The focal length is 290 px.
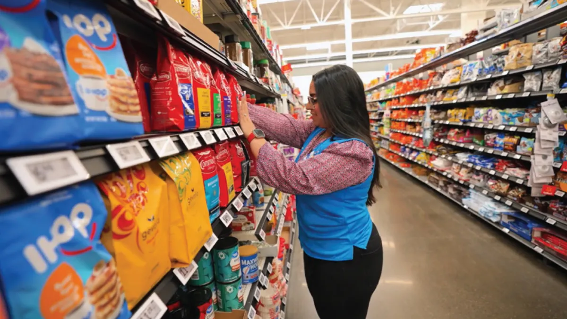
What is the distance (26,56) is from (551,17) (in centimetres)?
392

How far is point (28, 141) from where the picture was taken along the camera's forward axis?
413 mm

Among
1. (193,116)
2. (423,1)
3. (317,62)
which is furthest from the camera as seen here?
(317,62)

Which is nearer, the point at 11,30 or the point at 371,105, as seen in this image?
the point at 11,30

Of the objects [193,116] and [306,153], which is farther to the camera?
[306,153]

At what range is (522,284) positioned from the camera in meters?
2.61

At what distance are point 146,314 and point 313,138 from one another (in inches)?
43.3

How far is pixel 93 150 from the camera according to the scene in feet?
1.79

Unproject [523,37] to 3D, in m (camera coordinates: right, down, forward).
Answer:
(2.78, -1.42, 3.38)

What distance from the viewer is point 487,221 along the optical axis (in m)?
3.85

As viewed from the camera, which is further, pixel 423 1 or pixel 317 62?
pixel 317 62

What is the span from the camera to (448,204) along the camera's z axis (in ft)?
15.8

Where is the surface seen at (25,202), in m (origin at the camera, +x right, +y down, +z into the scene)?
(-0.38, 0.06, 0.43)

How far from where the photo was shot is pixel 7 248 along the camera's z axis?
39cm

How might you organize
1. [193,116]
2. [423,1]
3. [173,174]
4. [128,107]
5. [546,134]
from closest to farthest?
[128,107], [173,174], [193,116], [546,134], [423,1]

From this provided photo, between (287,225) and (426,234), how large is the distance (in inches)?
71.8

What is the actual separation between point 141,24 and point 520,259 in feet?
12.7

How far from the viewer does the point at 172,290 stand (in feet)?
2.54

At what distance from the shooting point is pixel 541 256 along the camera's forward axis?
302 cm

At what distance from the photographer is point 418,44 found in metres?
15.0

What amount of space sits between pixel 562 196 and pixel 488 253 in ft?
2.94

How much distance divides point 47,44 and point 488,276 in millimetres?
3517

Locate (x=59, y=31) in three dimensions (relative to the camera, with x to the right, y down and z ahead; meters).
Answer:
(-0.40, -0.23, 0.52)
